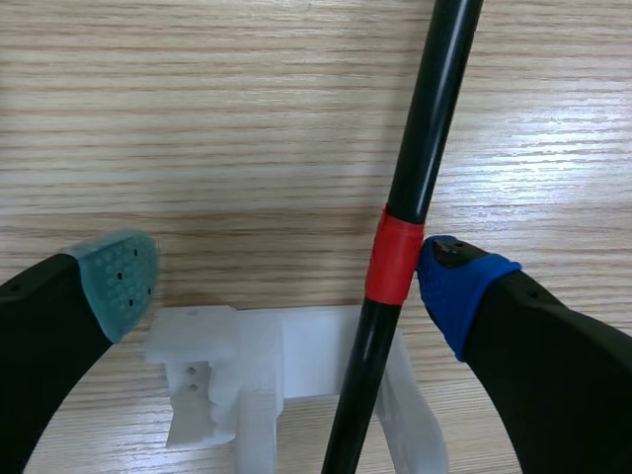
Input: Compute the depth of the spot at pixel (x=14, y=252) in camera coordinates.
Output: Depth: 0.127 meters.
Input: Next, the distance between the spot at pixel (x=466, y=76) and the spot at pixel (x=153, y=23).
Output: Best guess: 0.098 meters.
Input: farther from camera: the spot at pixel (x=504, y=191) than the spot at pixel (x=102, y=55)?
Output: yes
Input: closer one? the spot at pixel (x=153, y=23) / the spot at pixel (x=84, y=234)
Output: Going with the spot at pixel (x=153, y=23).
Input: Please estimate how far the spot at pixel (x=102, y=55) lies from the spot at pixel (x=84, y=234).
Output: Approximately 0.057 meters.
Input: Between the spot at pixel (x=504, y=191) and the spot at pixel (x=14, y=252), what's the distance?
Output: I'd say 0.175 meters.
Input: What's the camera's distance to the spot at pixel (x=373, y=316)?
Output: Close to 0.113 meters.
